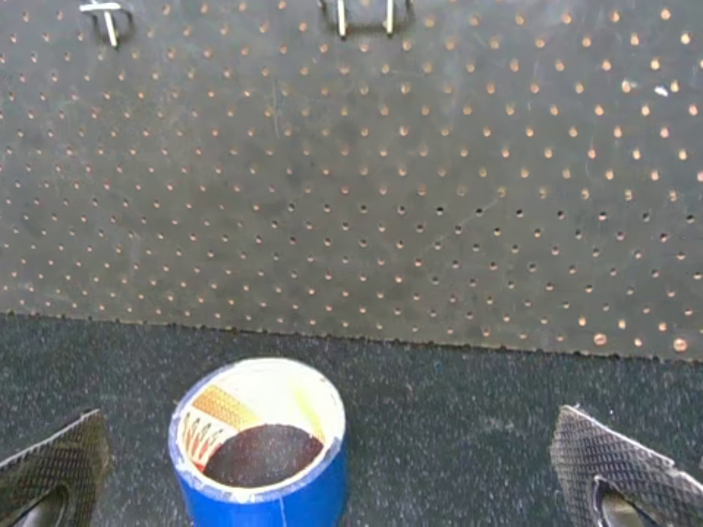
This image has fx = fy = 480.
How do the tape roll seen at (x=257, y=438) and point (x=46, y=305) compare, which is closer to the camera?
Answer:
It's the tape roll seen at (x=257, y=438).
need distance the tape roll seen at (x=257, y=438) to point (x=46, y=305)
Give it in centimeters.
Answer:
I get 24.3 centimeters.
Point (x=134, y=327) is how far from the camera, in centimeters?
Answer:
Looks like 38.4 centimeters.
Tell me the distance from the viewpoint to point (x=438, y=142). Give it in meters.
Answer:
I'd estimate 0.304 meters.
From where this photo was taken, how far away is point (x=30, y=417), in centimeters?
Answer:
Looks like 30.2 centimeters.
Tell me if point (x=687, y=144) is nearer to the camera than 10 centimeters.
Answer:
No.
